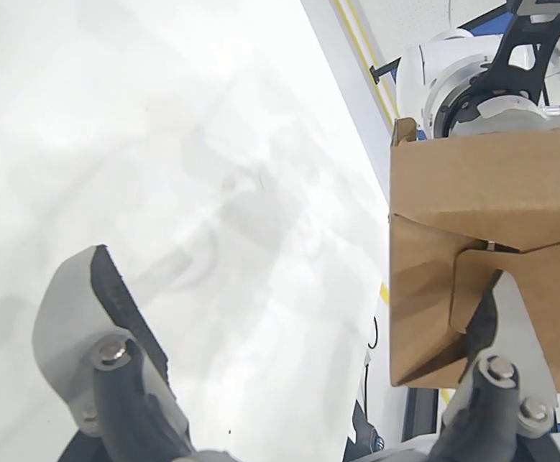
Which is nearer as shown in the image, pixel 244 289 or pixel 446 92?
pixel 446 92

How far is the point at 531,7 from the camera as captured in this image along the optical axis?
148 mm

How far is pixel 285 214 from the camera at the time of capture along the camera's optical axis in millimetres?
407

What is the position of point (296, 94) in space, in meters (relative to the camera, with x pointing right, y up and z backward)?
(0.023, 0.190, -0.491)

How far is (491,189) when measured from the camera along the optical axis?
0.105 metres

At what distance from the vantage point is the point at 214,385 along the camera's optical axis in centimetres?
27.0

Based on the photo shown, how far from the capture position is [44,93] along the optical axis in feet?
0.734

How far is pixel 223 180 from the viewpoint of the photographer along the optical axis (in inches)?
13.18

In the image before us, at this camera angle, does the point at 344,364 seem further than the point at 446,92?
Yes

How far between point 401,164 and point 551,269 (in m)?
0.066

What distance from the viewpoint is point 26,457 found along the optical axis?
166 millimetres

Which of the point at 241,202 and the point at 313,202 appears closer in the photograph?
the point at 241,202

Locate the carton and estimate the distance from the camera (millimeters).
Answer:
(520, 230), 96 millimeters

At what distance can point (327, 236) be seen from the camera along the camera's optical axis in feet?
1.560

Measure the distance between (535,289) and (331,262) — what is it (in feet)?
1.202

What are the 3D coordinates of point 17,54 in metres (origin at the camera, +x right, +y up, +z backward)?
(-0.155, 0.104, -0.215)

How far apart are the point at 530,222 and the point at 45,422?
0.237m

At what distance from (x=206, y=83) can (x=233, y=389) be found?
28.3cm
